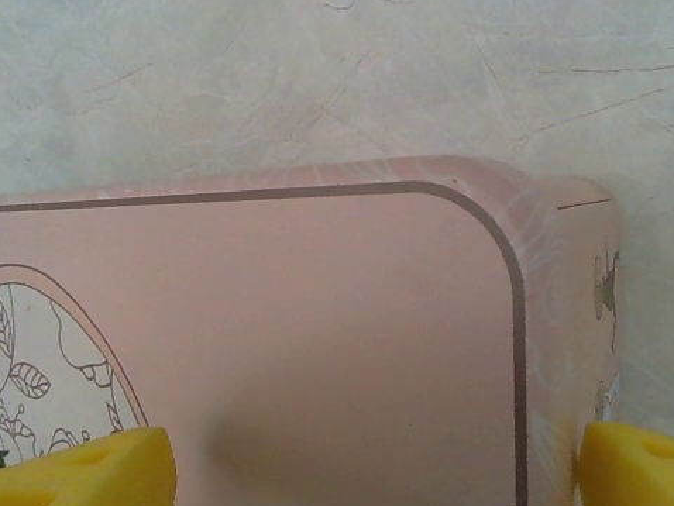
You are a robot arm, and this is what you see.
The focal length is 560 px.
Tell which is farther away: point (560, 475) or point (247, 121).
point (247, 121)
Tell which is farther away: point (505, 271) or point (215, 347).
point (215, 347)
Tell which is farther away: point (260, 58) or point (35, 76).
point (35, 76)
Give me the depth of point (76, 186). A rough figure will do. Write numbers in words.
twenty-six centimetres
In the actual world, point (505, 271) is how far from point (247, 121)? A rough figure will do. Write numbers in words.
fifteen centimetres
